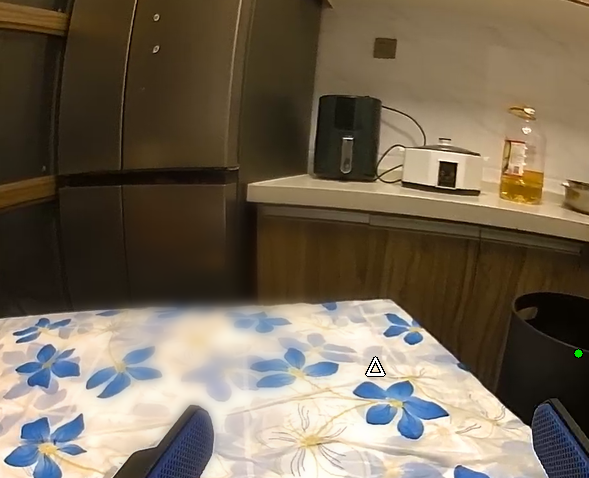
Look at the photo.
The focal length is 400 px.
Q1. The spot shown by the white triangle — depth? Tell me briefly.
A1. 0.471 meters or so.

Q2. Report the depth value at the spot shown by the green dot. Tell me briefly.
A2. Roughly 0.341 meters from the viewpoint.

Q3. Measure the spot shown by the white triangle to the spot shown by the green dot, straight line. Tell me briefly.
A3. roughly 0.252 meters

